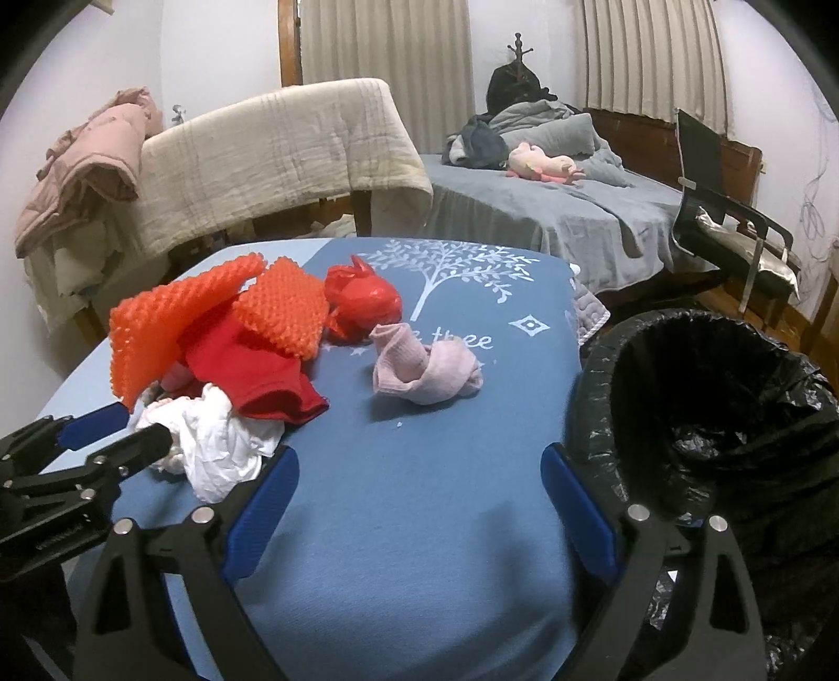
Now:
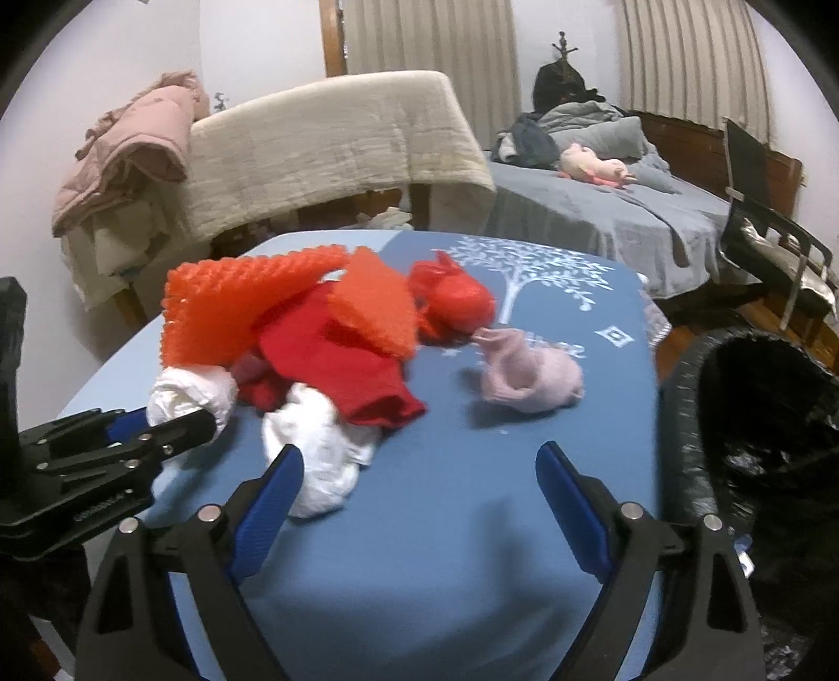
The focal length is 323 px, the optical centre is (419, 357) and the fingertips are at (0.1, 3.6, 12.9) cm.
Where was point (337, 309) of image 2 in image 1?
[242, 316]
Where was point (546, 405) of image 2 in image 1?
[439, 396]
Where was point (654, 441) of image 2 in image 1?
[563, 428]
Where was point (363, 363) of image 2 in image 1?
[267, 364]
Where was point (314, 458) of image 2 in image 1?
[214, 447]
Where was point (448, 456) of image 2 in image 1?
[344, 447]
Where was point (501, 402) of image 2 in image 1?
[390, 394]
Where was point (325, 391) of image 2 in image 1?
[225, 389]
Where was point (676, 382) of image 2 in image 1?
[591, 366]
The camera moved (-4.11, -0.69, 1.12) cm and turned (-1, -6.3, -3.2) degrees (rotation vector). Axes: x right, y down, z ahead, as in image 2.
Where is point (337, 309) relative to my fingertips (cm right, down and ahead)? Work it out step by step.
In image 1: (242, 316)
Lens distortion: too large to triangulate
Estimated depth ≈ 17.7 cm
Right of the camera ≈ -4.7 cm
Down from the camera ≈ -2.7 cm
Offset = (right, down, depth) − fingertips = (-4.7, -2.7, 17.7) − (0.1, 3.6, 12.9) = (-4.8, -6.3, 4.8) cm
If I closed now, would that point be between the fingertips? no
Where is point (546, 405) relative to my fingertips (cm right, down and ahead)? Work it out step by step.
In image 1: (439, 396)
Lens distortion: too large to triangulate
Estimated depth ≈ 17.0 cm
Right of the camera ≈ 7.1 cm
Down from the camera ≈ 2.7 cm
Offset = (right, down, depth) − fingertips = (7.1, 2.7, 17.0) − (0.1, 3.6, 12.9) = (7.0, -0.9, 4.1) cm
If I closed now, would that point be between the fingertips? no
